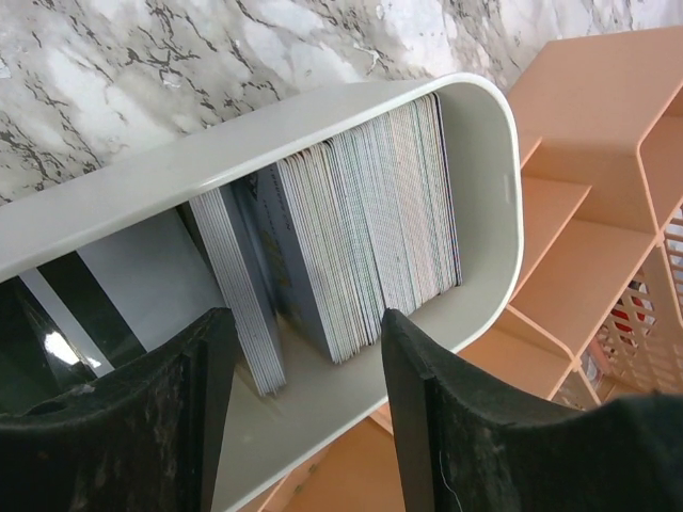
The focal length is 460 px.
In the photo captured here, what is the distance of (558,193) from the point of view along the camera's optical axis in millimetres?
245

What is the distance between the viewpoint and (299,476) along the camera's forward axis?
0.261m

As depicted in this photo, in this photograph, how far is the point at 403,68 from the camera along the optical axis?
230mm

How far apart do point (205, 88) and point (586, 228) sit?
8.26 inches

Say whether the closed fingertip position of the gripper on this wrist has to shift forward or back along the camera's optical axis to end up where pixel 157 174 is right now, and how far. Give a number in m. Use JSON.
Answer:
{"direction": "back", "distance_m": 0.019}

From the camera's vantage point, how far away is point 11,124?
5.77 inches

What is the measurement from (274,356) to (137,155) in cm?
9.1

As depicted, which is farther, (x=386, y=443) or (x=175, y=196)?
(x=386, y=443)

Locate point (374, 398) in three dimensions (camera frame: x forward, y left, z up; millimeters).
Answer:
(163, -11, -50)

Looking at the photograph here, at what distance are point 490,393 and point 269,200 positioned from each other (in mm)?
102

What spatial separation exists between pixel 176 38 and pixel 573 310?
21.8 cm

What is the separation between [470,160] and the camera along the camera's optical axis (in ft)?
0.605

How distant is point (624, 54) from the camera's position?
0.788ft

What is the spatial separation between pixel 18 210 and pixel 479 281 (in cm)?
17.3

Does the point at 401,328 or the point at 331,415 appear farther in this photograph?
the point at 331,415

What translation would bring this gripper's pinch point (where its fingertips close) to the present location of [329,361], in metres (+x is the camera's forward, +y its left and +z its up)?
(0.033, -0.006, -0.022)

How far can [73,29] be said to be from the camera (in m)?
0.149

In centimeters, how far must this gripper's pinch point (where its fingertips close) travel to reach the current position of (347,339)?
3.6

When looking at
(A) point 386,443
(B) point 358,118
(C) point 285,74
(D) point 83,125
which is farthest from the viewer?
(A) point 386,443

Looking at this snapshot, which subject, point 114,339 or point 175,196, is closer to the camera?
point 175,196

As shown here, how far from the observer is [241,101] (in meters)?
0.188

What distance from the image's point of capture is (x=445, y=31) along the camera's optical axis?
0.239 meters

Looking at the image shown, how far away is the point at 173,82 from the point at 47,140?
49 mm

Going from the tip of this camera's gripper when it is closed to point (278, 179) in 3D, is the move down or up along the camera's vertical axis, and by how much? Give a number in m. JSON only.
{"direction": "up", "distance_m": 0.044}

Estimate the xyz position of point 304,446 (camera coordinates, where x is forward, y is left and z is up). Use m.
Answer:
(0.151, 0.012, -0.063)

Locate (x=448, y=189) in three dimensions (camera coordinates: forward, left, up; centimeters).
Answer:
(18.7, -4.3, 2.7)

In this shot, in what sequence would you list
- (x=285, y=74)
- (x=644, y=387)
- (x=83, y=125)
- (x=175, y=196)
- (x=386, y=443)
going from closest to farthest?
(x=175, y=196) < (x=83, y=125) < (x=285, y=74) < (x=386, y=443) < (x=644, y=387)
